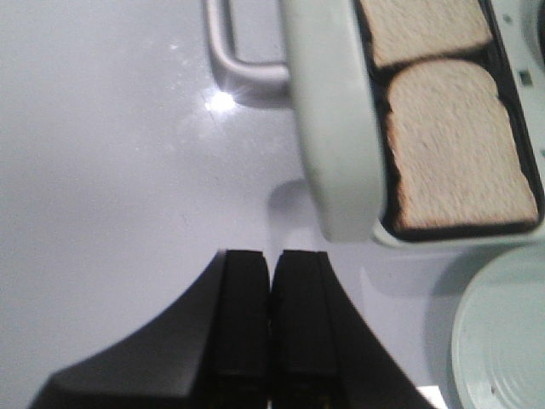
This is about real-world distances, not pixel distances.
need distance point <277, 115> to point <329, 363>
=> 371mm.
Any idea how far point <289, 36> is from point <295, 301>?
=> 122mm.
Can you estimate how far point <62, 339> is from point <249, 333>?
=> 358mm.
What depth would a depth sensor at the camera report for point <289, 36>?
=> 176mm.
